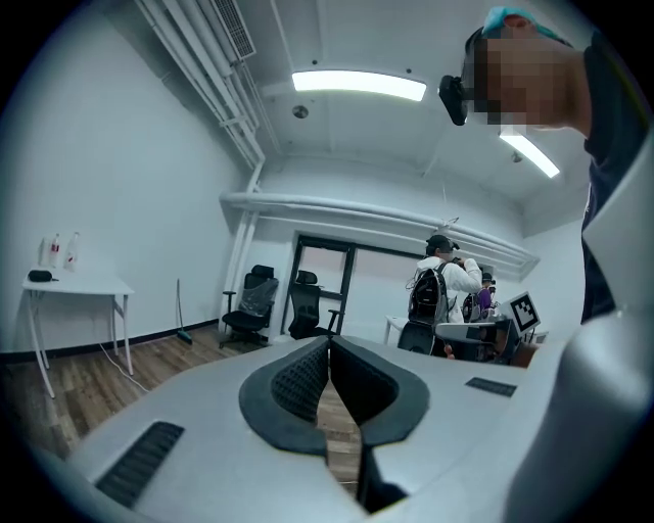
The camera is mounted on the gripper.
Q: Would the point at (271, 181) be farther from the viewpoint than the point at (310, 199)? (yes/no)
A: yes
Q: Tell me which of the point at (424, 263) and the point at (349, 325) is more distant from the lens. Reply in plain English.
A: Of the point at (424, 263) and the point at (349, 325), the one sitting further away is the point at (349, 325).
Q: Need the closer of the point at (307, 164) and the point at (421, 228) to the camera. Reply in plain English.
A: Between the point at (421, 228) and the point at (307, 164), the nearer to the camera turns out to be the point at (421, 228).
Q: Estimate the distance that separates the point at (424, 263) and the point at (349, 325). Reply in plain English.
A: Measured point to point, the point at (424, 263) and the point at (349, 325) are 166cm apart.
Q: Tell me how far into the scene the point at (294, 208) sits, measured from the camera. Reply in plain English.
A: The distance between the lens and the point at (294, 208) is 211cm.
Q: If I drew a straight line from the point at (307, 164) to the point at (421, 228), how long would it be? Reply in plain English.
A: The estimated distance from the point at (421, 228) to the point at (307, 164) is 213cm.
